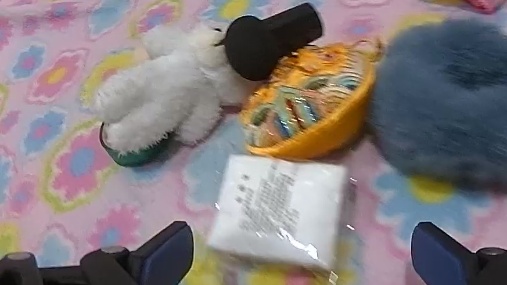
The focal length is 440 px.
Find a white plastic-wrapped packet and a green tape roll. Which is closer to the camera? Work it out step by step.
White plastic-wrapped packet: at (280, 211), depth ~ 18.9 cm
Green tape roll: at (140, 155), depth ~ 26.4 cm
Comparison: 18.9 < 26.4
Answer: white plastic-wrapped packet
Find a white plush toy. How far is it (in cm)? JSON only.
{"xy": [166, 95], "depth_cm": 25.0}
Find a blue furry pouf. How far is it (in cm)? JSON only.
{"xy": [466, 104], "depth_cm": 19.5}
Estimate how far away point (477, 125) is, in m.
0.19
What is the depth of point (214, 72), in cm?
26.0
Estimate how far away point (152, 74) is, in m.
0.25
